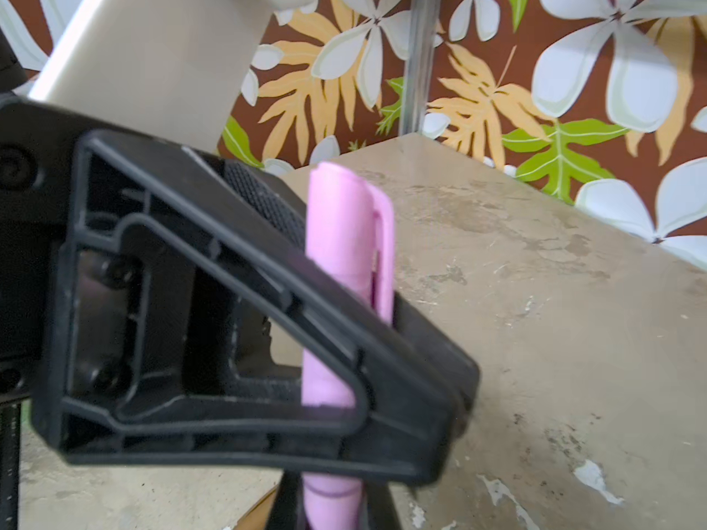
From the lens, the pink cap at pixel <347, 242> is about seven centimetres away.
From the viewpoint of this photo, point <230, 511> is twenty-seven centimetres away.
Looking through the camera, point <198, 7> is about nine centimetres away.
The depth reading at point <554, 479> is twenty-nine centimetres.
